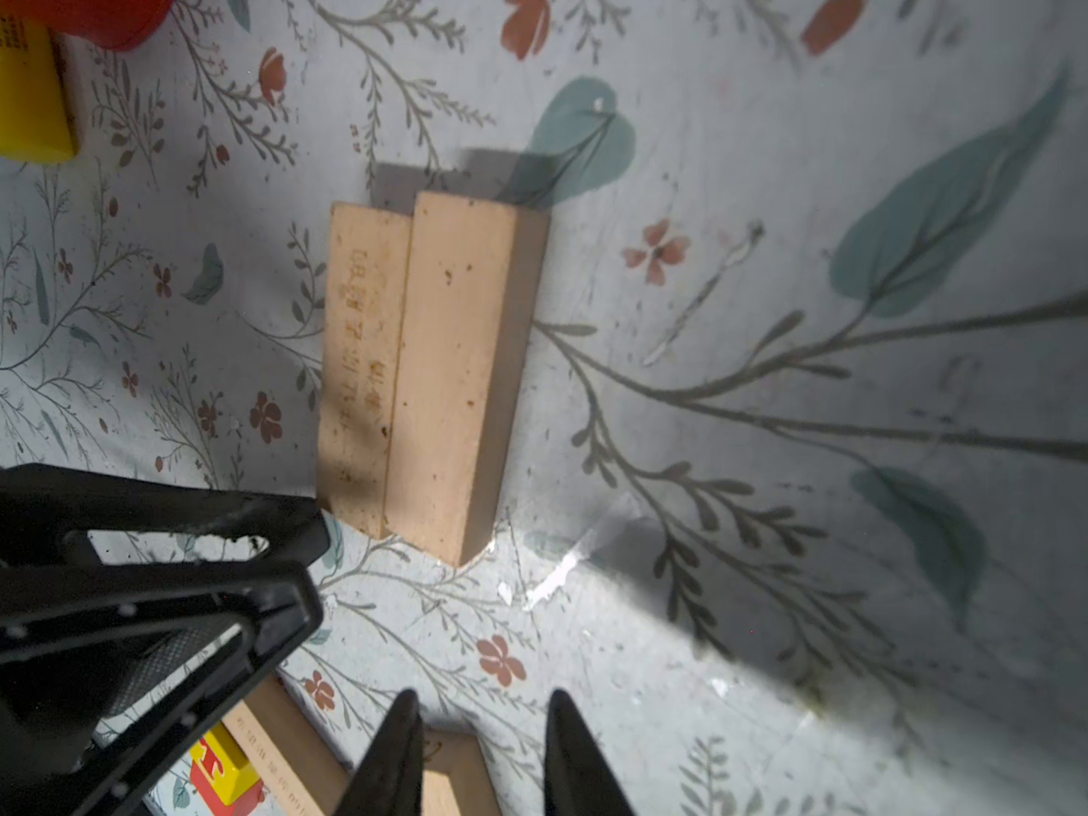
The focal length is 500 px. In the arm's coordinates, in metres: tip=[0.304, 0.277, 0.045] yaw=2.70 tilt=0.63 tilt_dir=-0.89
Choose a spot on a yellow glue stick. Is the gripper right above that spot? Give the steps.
Yellow glue stick: at (16, 94)
Spot straight below the gripper: (557, 623)
Offset right in the picture ~ -0.205 m
Offset up in the picture ~ 0.142 m
Picture right, in the arm's axes = (cos(yaw), sin(yaw)) = (cos(2.70), sin(2.70)) = (-0.904, 0.427)
Picture up, in the arm's axes = (-sin(yaw), cos(yaw)) = (-0.427, -0.904)
Move = offset right * picture right + offset up * picture up = -0.205 * (-0.904, 0.427) + 0.142 * (-0.427, -0.904) = (0.125, -0.216) m
Goal = tip + move = (0.304, 0.277) + (0.125, -0.216) = (0.429, 0.061) m
Length of the move = sqrt(0.125**2 + (-0.216)**2) = 0.250 m
Lined up (within 0.02 m)? 0.250 >= 0.02, so no
